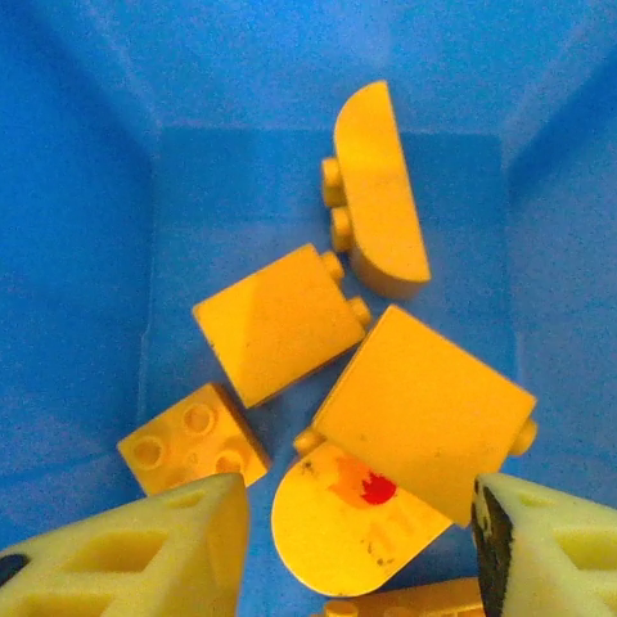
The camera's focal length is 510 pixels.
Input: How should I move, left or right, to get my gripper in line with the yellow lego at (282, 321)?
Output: Left, I think.
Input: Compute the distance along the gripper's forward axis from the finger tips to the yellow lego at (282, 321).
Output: Approximately 5.7 cm.
